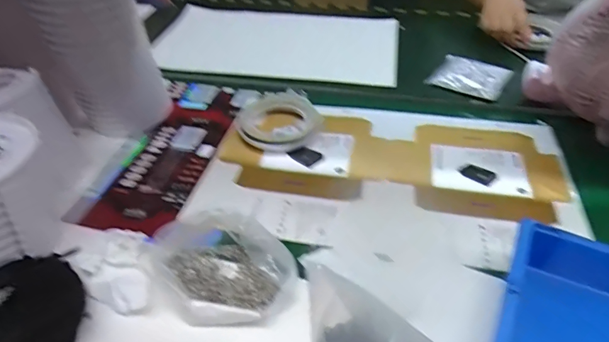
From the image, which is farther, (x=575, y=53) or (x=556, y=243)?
(x=575, y=53)

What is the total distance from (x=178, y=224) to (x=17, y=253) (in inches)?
6.50

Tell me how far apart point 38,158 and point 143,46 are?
0.276m

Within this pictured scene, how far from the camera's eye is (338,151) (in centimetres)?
65.8

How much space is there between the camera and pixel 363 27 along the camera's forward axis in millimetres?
901

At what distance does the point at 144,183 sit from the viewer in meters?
0.635

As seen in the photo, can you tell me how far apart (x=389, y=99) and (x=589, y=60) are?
0.934 feet

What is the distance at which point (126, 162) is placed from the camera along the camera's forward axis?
65.1 centimetres

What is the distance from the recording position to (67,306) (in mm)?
390

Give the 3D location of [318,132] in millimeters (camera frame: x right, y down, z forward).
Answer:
(20, -58, 674)

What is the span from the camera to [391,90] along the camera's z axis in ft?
2.502

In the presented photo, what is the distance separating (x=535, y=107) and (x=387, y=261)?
16.65 inches

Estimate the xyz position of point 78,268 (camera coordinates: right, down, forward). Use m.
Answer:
(-0.244, 0.105, 0.483)

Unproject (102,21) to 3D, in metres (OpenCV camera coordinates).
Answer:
(-0.251, -0.186, 0.554)

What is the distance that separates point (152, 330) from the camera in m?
0.438

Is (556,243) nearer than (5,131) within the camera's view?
Yes

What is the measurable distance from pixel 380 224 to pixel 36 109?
42.2 cm

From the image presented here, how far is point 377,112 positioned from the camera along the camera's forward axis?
2.380 feet

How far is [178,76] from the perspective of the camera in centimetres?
77.8

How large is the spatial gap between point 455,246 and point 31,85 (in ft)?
1.723

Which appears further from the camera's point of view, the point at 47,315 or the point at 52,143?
the point at 52,143

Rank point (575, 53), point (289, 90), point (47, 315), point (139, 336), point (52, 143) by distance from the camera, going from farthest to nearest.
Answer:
point (289, 90), point (575, 53), point (52, 143), point (139, 336), point (47, 315)

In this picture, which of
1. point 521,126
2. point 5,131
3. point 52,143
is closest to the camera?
point 5,131
